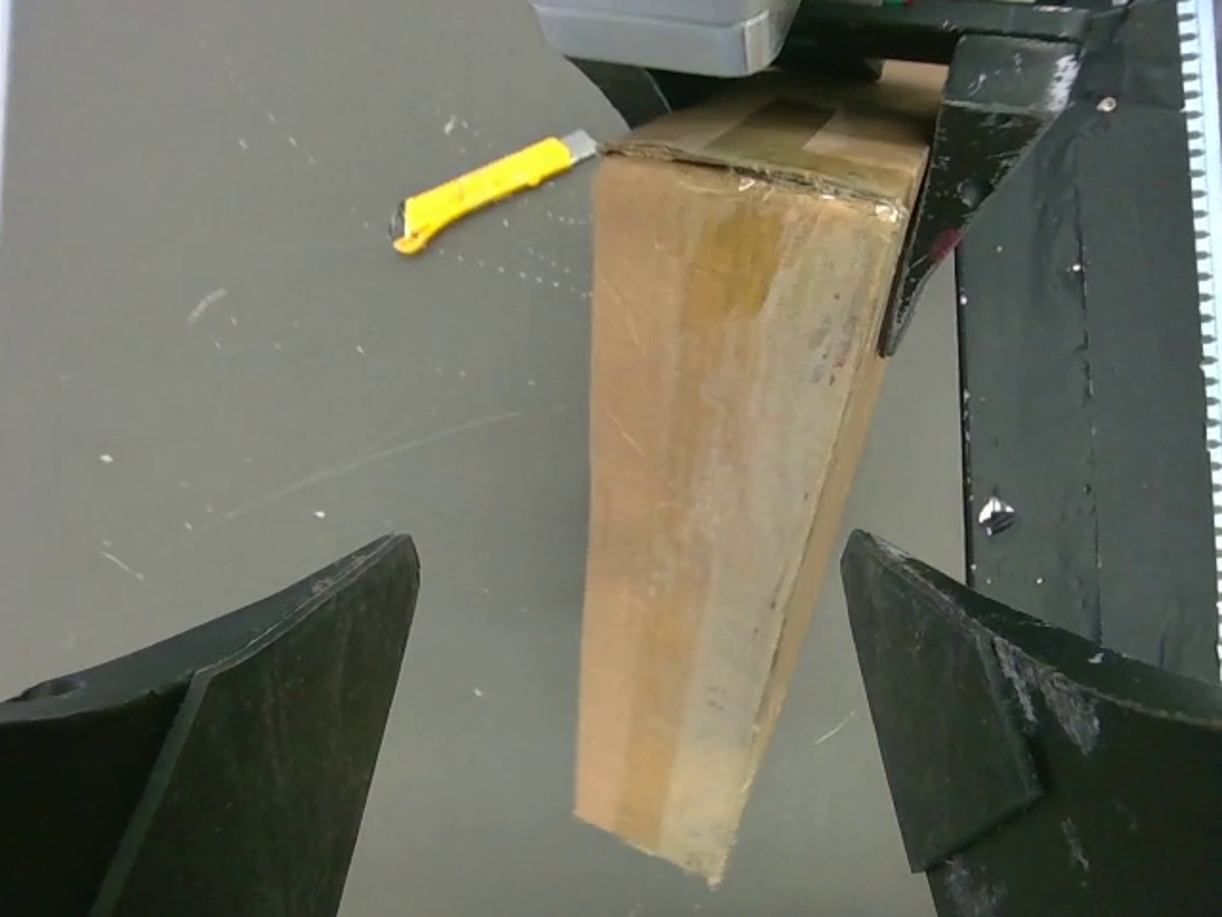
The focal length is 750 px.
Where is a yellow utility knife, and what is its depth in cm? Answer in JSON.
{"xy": [430, 211], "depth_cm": 48.9}
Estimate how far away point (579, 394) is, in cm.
46.4
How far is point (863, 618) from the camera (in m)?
0.14
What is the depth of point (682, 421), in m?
0.18
